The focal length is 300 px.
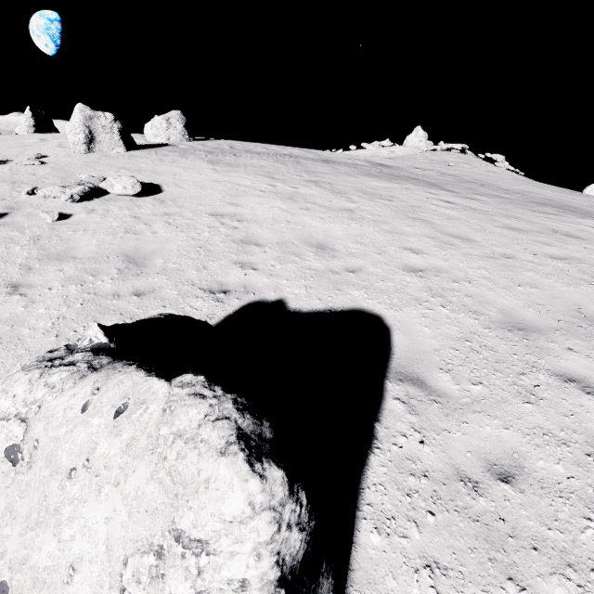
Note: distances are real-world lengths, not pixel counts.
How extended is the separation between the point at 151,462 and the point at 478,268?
7.32 meters

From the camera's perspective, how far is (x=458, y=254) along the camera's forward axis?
730 centimetres

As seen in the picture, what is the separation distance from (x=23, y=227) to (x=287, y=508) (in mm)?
9997

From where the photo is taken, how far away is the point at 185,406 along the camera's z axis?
4.59 feet

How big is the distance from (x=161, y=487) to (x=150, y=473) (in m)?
0.08

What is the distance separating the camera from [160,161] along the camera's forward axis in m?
15.1

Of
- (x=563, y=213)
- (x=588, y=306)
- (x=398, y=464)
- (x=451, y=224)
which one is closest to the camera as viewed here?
(x=398, y=464)

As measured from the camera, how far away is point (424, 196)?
1230 cm

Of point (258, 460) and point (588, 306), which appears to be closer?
point (258, 460)

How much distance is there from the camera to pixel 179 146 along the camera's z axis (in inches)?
790

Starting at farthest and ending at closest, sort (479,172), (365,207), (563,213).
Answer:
1. (479,172)
2. (563,213)
3. (365,207)

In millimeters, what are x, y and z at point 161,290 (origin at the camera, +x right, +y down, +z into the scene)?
(-2511, -112, 5523)

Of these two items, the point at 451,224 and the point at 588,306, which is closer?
the point at 588,306

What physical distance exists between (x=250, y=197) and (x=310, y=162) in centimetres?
848

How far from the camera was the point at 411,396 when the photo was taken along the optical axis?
3.75m

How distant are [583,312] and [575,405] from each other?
8.82ft

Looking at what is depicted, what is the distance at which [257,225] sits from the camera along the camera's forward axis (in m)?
8.31

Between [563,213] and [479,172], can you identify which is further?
[479,172]

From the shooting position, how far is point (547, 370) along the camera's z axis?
13.7 ft

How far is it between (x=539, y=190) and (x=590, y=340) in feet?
60.1

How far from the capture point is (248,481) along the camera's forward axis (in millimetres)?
1143

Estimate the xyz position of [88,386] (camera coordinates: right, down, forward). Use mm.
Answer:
(-1233, 530, 1757)

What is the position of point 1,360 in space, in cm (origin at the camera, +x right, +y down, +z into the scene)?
(-407, 88, 409)
